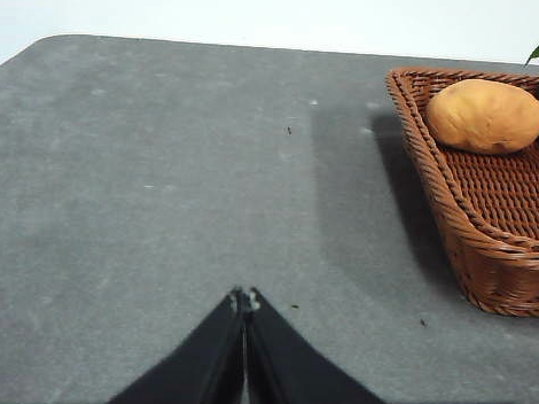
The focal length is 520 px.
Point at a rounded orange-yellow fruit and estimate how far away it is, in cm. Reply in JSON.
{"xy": [485, 116], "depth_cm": 42.6}
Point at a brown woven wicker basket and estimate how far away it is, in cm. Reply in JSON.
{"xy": [512, 257], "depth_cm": 25.4}
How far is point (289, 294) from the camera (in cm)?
31.2
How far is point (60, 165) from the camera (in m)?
0.42
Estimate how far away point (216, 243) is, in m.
0.35
